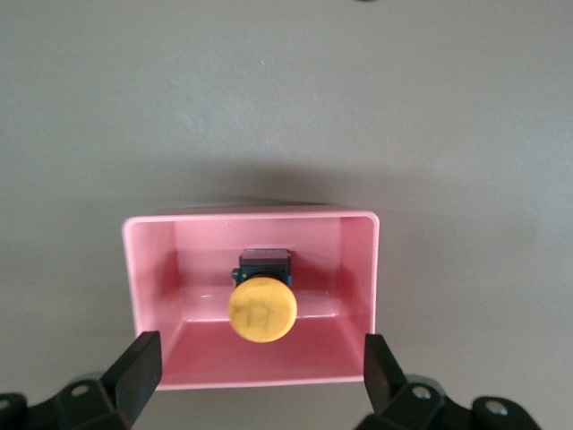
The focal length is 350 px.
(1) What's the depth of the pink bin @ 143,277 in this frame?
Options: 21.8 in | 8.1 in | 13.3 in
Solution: 8.1 in
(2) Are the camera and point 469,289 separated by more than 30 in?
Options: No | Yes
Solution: No
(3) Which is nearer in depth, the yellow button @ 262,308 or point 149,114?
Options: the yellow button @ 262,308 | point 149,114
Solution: the yellow button @ 262,308
